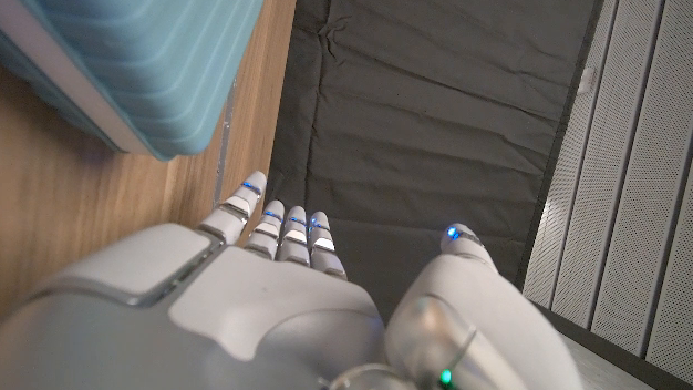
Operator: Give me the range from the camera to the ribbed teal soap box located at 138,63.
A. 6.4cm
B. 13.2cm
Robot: A
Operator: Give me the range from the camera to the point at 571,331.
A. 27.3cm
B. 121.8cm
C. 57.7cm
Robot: B
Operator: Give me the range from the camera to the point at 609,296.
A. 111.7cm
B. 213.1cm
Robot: A
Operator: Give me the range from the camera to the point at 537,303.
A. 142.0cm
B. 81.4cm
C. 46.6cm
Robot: A
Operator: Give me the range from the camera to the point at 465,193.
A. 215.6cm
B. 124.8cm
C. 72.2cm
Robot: C
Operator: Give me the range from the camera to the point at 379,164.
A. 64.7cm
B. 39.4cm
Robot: A
